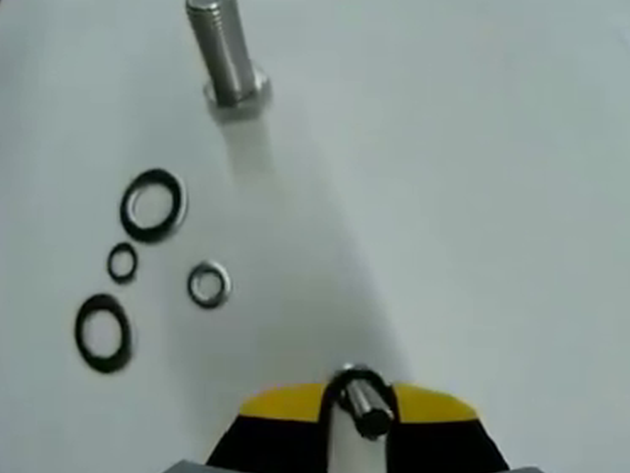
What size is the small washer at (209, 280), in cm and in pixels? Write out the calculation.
Physical span ≈ 1.9 cm
Endpoints: (209, 260), (209, 308)
Apparent span = 308 - 260 = 48 px
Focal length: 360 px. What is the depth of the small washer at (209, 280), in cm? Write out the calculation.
Distance = focal length × physical span / apparent span = 360 × 1.9 / 48 = 14.2 cm
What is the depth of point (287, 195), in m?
0.15
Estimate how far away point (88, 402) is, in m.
0.12
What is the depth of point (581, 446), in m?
0.12
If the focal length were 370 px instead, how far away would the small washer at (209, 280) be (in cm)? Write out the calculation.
Distance = focal length × physical span / apparent span = 370 × 1.9 / 48 = 14.6 cm
